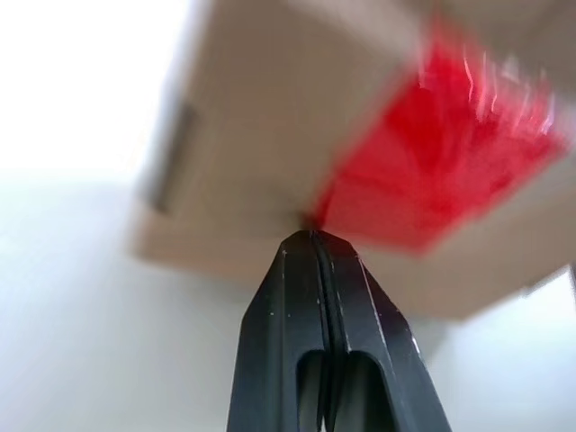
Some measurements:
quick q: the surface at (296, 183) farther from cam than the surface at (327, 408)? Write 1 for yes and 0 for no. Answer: 1
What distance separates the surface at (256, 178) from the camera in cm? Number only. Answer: 8.0
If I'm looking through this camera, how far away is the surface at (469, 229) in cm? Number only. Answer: 10.5
